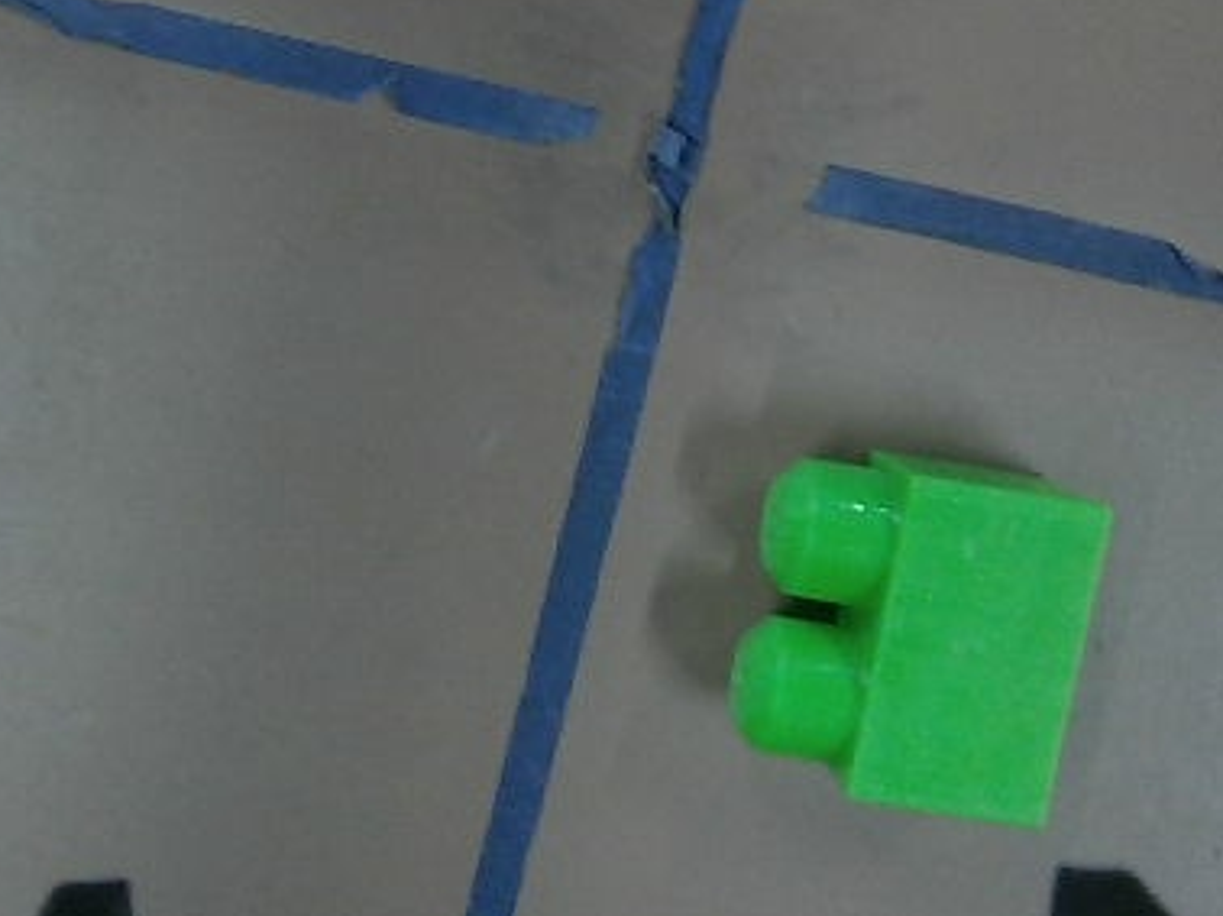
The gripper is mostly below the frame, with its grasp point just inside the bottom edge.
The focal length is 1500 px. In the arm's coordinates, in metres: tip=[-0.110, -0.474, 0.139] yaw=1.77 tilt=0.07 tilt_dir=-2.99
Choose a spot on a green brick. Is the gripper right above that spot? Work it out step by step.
Green brick: pixel (959, 571)
Where the gripper would land: (531, 618)
Gap right in the image ≈ 0.077 m
Gap up in the image ≈ 0.014 m
Image right, in the arm's axes = (cos(yaw), sin(yaw)) = (cos(1.77), sin(1.77)) = (-0.198, 0.980)
Image up, in the arm's axes = (-sin(yaw), cos(yaw)) = (-0.980, -0.198)
Move = gap right · image right + gap up · image up = 0.077 · (-0.198, 0.980) + 0.014 · (-0.980, -0.198) = (-0.029, 0.073) m
Target = tip + move = (-0.110, -0.474) + (-0.029, 0.073) = (-0.139, -0.401) m
Distance to move = √((-0.029)² + 0.073²) = 0.079 m
Lined up (within 0.02 m)? 0.079 ≥ 0.02, so no
